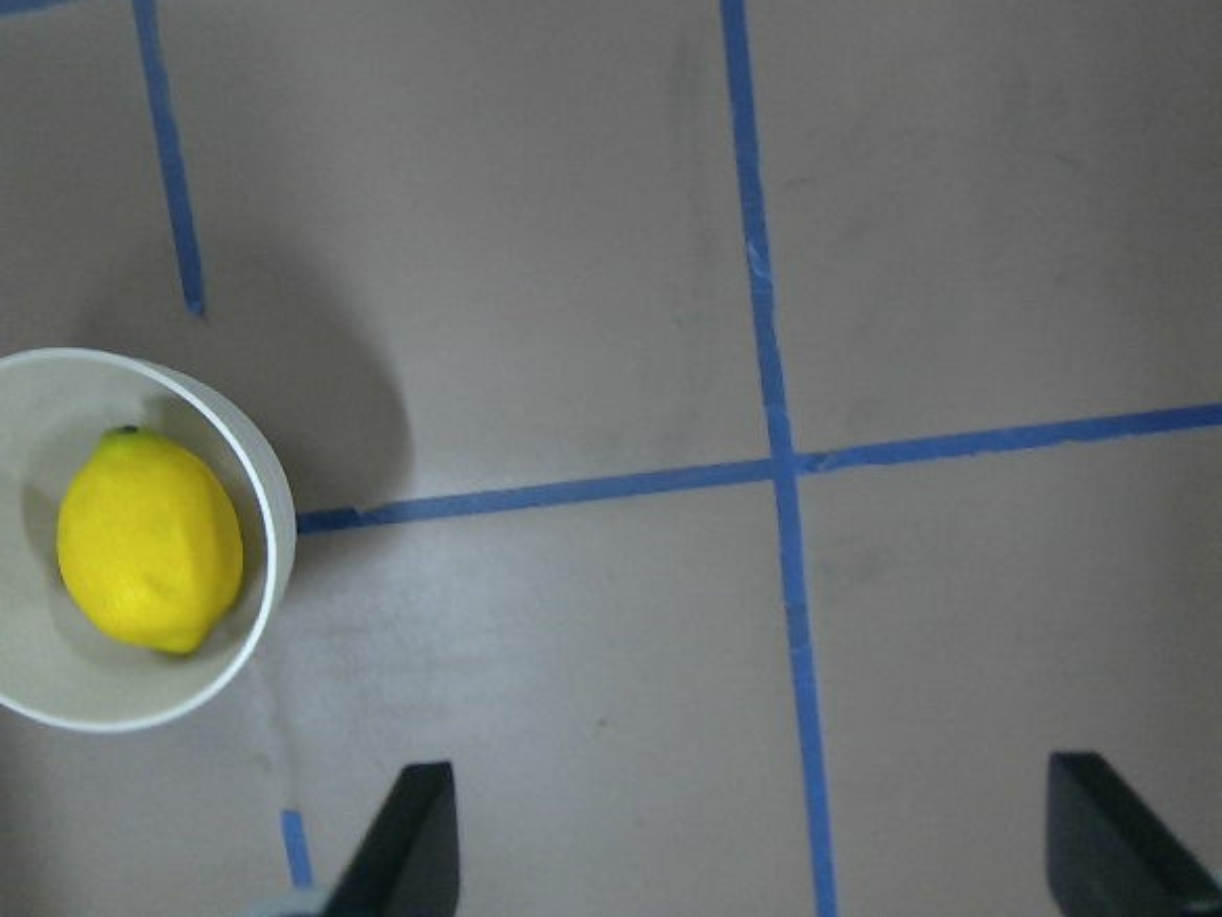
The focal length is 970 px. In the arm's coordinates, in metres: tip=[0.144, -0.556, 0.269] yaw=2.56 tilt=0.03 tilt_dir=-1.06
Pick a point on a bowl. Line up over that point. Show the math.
Bowl: at (68, 675)
Going straight down, the gripper lands at: (724, 509)
Error right in the picture ≈ -0.275 m
Error up in the picture ≈ -0.059 m
Picture right, in the arm's axes = (cos(yaw), sin(yaw)) = (cos(2.56), sin(2.56)) = (-0.836, 0.549)
Picture up, in the arm's axes = (-sin(yaw), cos(yaw)) = (-0.549, -0.836)
Move = error right × picture right + error up × picture up = -0.275 × (-0.836, 0.549) + (-0.059) × (-0.549, -0.836) = (0.262, -0.102) m
New position = tip + move = (0.144, -0.556) + (0.262, -0.102) = (0.406, -0.658) m
Distance to move = √(0.262² + (-0.102)²) = 0.281 m
Already lined up (within 0.02 m)? 0.281 ≥ 0.02, so no
